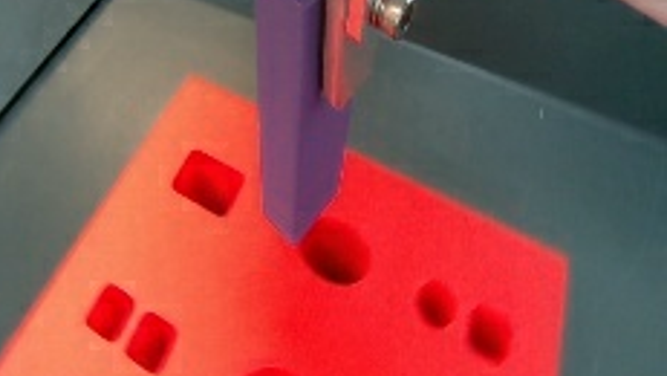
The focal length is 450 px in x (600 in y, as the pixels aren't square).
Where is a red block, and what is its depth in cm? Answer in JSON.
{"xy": [411, 339], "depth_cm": 20.6}
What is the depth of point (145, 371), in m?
0.20
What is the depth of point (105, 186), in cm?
30.7
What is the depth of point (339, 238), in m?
0.24
